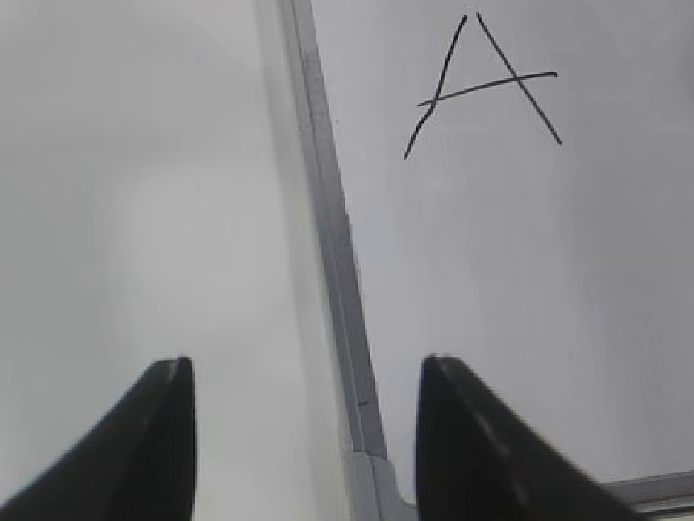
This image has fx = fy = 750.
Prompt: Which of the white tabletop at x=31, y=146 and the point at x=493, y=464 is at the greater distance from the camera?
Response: The farther one is the white tabletop at x=31, y=146.

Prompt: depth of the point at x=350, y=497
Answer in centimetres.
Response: Looks like 39.4 cm.

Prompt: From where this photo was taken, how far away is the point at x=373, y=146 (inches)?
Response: About 17.5 in.

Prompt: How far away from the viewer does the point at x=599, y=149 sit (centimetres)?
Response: The depth is 45.1 cm.

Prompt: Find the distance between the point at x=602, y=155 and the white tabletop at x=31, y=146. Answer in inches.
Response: approx 13.3 in

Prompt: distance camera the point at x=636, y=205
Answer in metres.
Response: Depth: 0.443 m.

